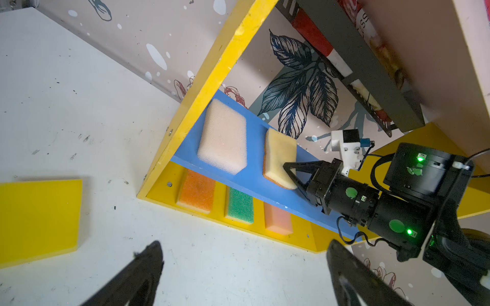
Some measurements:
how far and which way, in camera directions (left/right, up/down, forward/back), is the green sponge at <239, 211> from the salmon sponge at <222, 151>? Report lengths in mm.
20 mm to the right, then 126 mm down, then 139 mm forward

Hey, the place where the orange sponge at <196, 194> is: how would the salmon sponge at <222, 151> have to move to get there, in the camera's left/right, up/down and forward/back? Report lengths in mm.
62 mm to the left, then 81 mm down, then 93 mm forward

